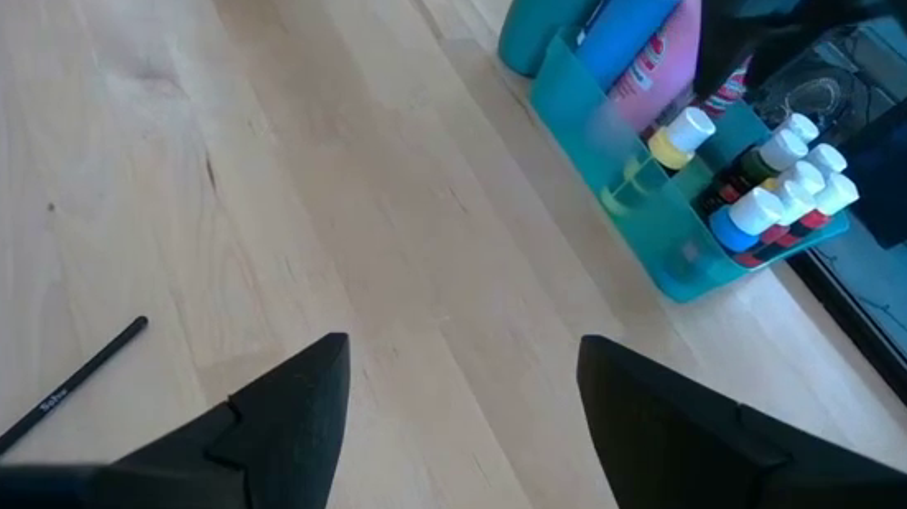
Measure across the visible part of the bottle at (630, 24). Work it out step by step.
True size ≈ 4.3 cm
Edges: (605, 4), (647, 38)
Size in pixels = √((647 - 605)² + (38 - 4)²) = 54 px
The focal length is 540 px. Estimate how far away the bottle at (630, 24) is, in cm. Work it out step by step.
Distance = focal length × true size / size in pixels = 540 × 4.3 / 54 = 43.0 cm
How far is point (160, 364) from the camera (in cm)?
26.8
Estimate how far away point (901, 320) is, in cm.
204.4
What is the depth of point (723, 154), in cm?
53.1
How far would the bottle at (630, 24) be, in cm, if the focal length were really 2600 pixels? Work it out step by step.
Distance = focal length × true size / size in pixels = 2600 × 4.3 / 54 = 207.0 cm
